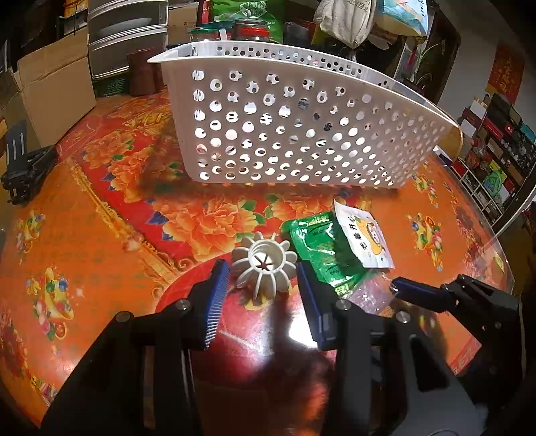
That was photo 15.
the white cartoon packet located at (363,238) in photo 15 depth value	15 centimeters.
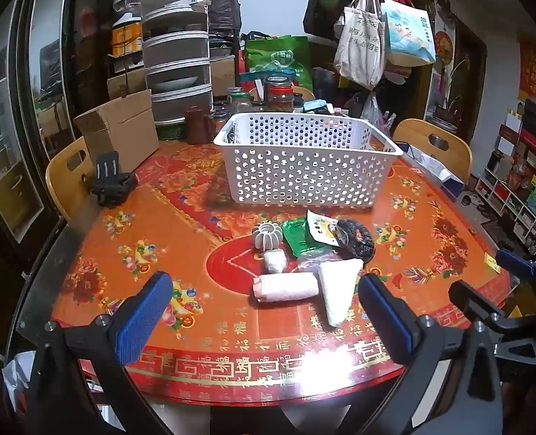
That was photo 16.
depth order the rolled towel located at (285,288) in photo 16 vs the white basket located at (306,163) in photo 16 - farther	The white basket.
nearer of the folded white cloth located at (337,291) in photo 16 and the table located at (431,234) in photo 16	The folded white cloth.
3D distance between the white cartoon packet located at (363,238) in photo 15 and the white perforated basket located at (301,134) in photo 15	10 centimeters.
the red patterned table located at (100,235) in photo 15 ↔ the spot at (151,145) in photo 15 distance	14 centimeters.
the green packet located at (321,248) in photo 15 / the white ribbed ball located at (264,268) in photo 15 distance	6 centimeters.
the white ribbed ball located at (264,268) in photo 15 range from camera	12 centimeters.
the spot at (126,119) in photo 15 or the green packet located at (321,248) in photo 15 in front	The green packet located at (321,248) in photo 15.
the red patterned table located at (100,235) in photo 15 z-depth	15 centimeters.
